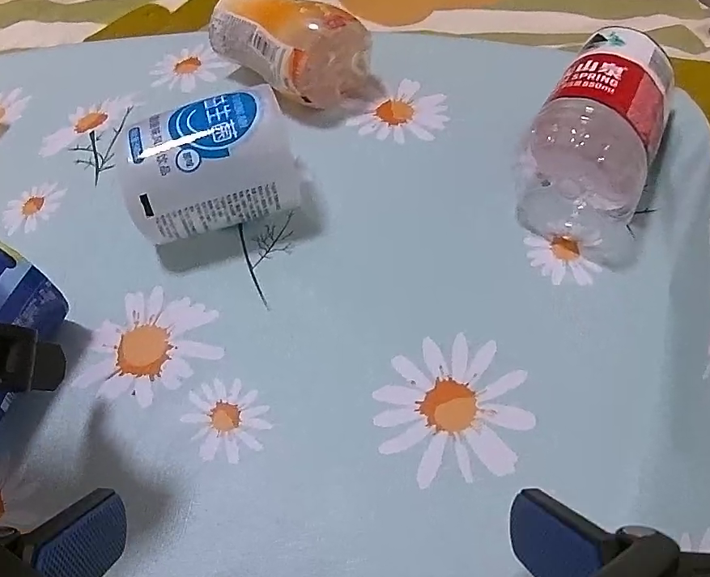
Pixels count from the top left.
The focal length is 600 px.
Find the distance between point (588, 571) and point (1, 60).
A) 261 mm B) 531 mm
B) 531 mm
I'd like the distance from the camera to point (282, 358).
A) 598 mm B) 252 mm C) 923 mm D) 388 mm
B) 252 mm
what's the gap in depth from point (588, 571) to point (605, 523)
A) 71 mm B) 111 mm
B) 111 mm
